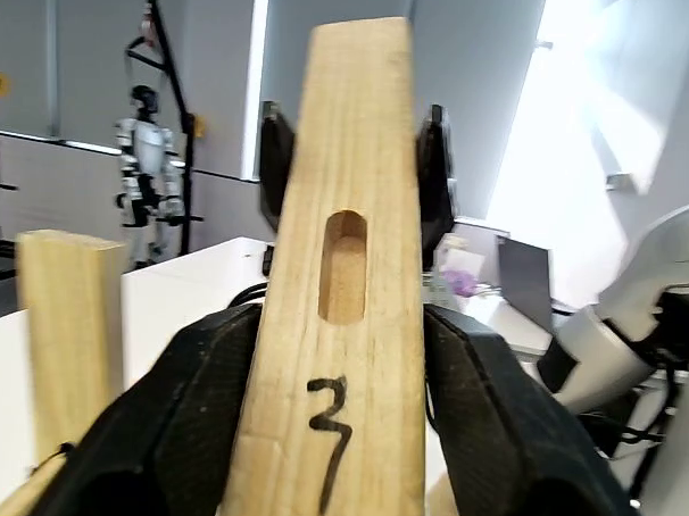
- pixel [242, 333] depth from viewpoint (m): 0.08
- pixel [298, 472] depth from viewpoint (m): 0.07
- pixel [406, 379] depth from viewpoint (m): 0.07
- pixel [368, 194] depth from viewpoint (m): 0.11
- pixel [400, 475] depth from viewpoint (m): 0.06
- pixel [310, 272] depth from viewpoint (m): 0.09
- lens-to-pixel [375, 498] distance (m): 0.06
